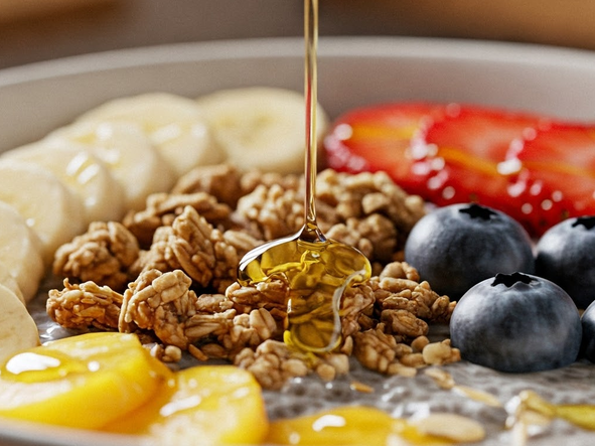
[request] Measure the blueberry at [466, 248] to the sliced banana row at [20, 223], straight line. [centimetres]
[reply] 7.1 cm
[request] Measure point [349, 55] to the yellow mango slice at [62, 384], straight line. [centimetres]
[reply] 14.6 cm
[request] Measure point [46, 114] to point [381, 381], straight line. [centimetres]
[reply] 12.2 cm
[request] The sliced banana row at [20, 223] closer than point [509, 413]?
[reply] no
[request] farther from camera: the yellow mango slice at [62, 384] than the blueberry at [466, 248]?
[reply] no
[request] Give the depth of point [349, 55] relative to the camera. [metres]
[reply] 0.370 m
